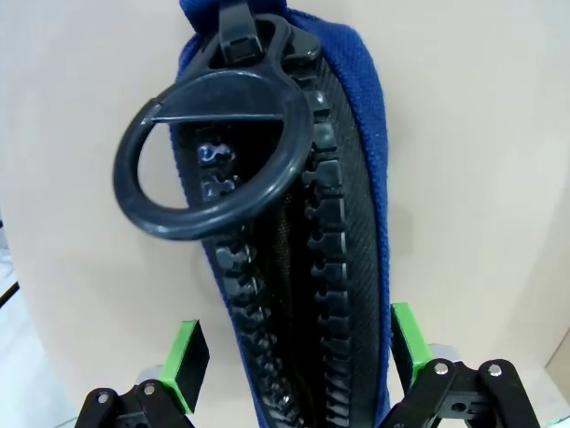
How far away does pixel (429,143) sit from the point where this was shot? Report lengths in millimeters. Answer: I'd say 165 millimeters.
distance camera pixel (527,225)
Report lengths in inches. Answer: It's roughly 7.3 inches from the lens.
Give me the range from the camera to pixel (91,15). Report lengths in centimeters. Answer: Roughly 13.5 centimeters from the viewpoint.
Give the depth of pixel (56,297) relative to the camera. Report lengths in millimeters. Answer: The depth is 198 millimeters.
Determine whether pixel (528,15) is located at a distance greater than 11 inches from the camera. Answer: no
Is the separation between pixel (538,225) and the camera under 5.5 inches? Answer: no
